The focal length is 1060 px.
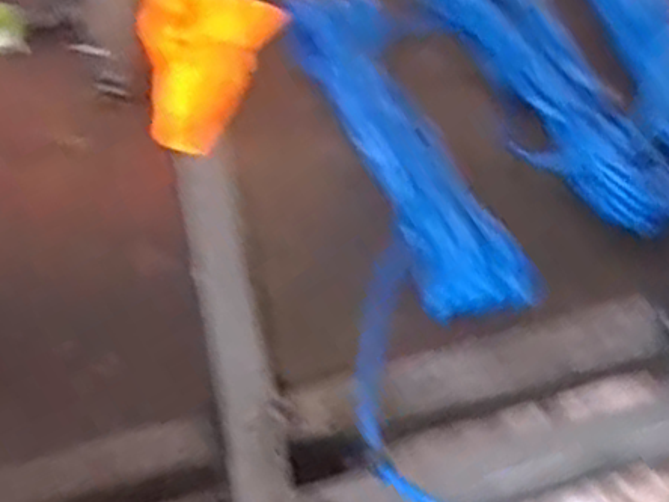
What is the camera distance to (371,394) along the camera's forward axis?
0.736 metres

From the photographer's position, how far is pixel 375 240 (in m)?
0.811

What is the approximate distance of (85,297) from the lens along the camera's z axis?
2.874 feet

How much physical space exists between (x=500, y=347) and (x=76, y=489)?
30.7 centimetres

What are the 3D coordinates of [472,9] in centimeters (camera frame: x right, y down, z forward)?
(12.0, -21.0, 91.7)

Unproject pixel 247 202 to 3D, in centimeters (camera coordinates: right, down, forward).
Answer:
(-6.9, -3.9, 86.8)

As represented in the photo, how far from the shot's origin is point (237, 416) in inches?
29.34

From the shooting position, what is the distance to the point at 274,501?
697 millimetres

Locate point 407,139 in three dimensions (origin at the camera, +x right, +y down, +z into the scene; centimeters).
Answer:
(5.7, -8.7, 82.4)

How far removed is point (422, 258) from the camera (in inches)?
30.50

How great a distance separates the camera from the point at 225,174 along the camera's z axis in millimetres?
883

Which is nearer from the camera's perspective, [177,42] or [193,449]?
[193,449]

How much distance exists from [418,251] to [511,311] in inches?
3.26

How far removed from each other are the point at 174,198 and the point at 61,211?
0.358ft

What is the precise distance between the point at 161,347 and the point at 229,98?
0.731ft

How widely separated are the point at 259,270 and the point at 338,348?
10.9cm

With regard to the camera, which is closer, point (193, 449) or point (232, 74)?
point (193, 449)

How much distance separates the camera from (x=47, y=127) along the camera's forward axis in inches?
36.18

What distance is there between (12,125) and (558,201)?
0.477 m

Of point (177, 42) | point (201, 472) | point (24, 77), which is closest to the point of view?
point (201, 472)

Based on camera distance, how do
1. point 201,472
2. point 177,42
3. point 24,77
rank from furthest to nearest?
point 24,77
point 177,42
point 201,472

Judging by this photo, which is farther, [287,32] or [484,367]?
[287,32]

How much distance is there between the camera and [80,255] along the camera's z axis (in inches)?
34.42
